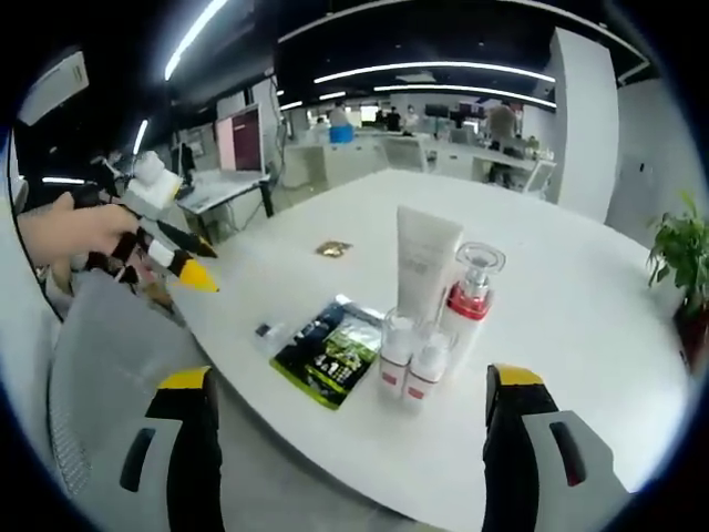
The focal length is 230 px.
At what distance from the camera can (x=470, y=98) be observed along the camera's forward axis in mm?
3314

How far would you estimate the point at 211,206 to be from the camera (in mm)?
542

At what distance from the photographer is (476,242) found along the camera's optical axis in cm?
50.2

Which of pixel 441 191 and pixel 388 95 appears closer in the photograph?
pixel 441 191

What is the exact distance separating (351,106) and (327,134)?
1.892 meters

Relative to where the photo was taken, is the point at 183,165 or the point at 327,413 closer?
the point at 327,413

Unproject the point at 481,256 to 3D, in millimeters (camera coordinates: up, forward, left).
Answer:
(8, 163, -102)

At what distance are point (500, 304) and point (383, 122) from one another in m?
5.011

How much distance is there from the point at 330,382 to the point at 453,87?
5245 millimetres

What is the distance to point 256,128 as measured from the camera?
1.885 ft

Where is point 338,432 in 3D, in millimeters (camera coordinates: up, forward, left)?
(-173, 202, 13)

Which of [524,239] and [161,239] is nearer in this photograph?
[161,239]

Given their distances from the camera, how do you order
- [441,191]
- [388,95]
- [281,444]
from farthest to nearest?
[388,95] > [441,191] > [281,444]

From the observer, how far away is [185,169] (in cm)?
111.6

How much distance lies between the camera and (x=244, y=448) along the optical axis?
18.5cm

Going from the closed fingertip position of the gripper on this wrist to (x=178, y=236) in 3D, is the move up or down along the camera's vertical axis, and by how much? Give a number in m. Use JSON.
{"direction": "up", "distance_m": 0.100}

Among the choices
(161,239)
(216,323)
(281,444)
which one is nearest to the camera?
(281,444)

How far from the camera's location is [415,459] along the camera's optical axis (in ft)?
0.550

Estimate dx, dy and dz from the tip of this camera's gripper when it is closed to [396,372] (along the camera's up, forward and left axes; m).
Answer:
(-0.038, 0.063, -0.029)

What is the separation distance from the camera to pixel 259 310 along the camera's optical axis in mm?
369

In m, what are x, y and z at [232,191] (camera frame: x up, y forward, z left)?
(0.222, 0.598, 0.346)

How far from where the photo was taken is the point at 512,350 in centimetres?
25.5

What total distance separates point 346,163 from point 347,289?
8.794ft

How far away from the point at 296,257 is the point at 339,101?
4970mm

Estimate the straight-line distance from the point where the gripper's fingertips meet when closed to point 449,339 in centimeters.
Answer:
6.7

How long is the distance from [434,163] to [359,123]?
301.3cm

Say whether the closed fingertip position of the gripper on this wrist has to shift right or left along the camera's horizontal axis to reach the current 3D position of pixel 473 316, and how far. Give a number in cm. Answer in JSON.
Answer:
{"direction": "right", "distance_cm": 8.7}
